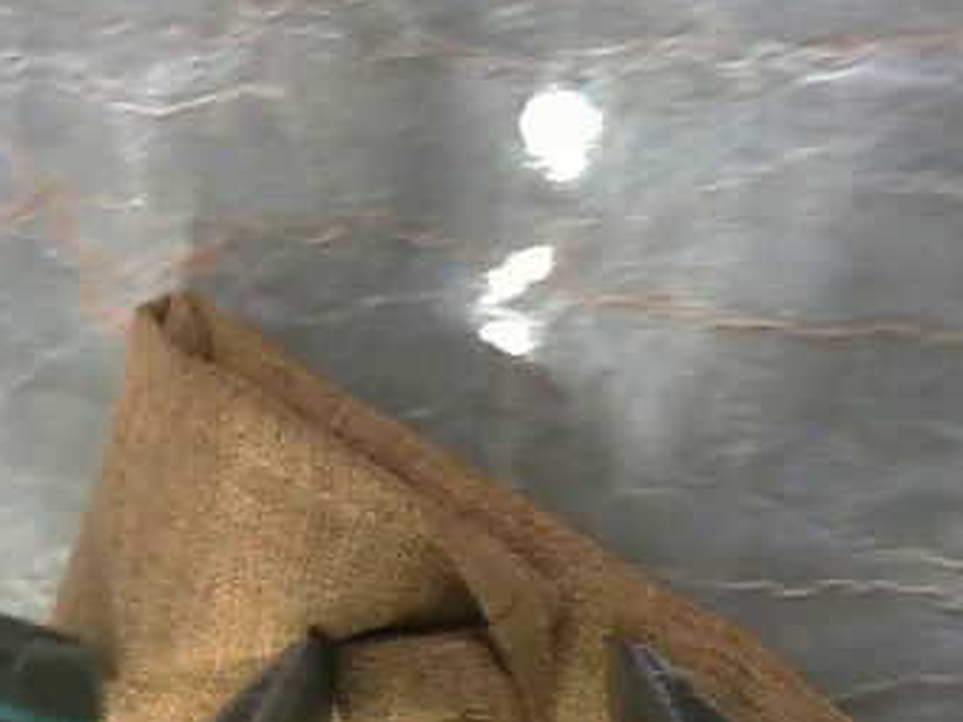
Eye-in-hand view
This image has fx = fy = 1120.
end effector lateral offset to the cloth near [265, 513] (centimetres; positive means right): -2.9
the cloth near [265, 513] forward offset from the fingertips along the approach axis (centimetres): 2.1
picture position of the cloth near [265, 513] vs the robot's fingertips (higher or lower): higher
